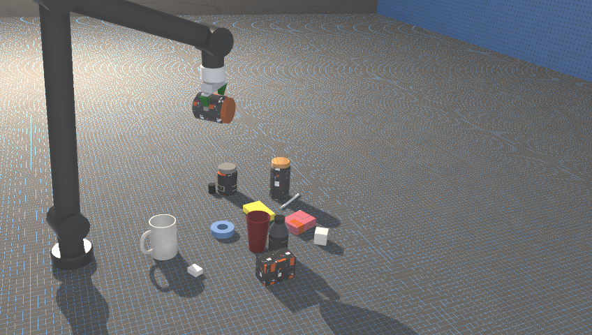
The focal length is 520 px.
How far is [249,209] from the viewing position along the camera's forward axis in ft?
5.271

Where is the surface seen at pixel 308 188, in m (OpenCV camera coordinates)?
(0.042, 0.074, 1.813)

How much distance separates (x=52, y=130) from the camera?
1198mm

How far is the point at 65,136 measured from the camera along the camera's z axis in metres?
1.209

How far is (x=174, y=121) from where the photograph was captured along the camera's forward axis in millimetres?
2317

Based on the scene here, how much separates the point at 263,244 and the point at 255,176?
470mm

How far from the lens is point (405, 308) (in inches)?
50.19

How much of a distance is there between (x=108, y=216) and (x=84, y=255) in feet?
0.831

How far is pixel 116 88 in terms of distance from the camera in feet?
8.854

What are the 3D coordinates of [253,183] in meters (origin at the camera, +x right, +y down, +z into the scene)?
(-0.150, 0.057, 1.821)

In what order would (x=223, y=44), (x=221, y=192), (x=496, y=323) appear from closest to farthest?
(x=496, y=323) → (x=223, y=44) → (x=221, y=192)

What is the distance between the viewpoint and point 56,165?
1230 mm

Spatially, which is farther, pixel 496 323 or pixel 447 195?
pixel 447 195

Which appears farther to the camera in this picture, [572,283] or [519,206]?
[519,206]

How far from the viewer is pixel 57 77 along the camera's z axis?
45.32 inches

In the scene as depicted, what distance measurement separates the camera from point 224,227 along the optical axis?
5.058 ft

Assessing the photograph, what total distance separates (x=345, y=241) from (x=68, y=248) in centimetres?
75.1

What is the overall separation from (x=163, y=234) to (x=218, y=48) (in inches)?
19.90

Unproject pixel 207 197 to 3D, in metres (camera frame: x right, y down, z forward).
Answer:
(-0.290, 0.097, 1.716)

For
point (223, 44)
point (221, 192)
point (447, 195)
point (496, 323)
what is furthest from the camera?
point (447, 195)

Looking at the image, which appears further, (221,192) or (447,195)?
(447,195)

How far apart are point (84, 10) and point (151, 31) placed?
16.6 centimetres

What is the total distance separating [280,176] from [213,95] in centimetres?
36.0
